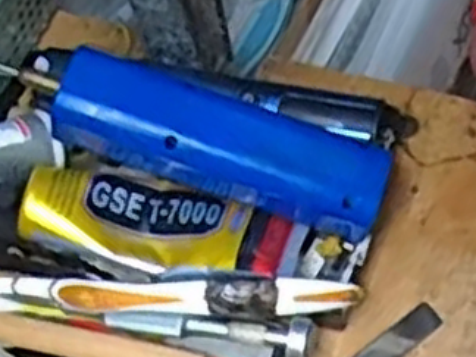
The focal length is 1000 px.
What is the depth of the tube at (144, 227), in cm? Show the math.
Edges: (20, 198), (296, 266)
True size ~ 11.5 cm
Size in pixels = sqrt((296 - 20)**2 + (266 - 198)**2) = 284 px
Depth = focal length * true size / size in pixels = 1000 * 11.5 / 284 = 40.5 cm
